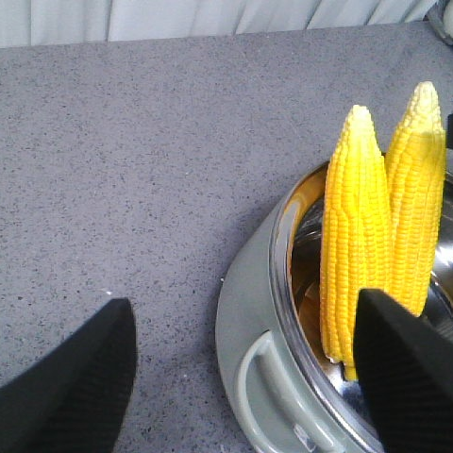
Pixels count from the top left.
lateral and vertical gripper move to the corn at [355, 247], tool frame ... 7.8 centimeters right / 6.9 centimeters down
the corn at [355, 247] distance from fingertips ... 20.9 centimeters
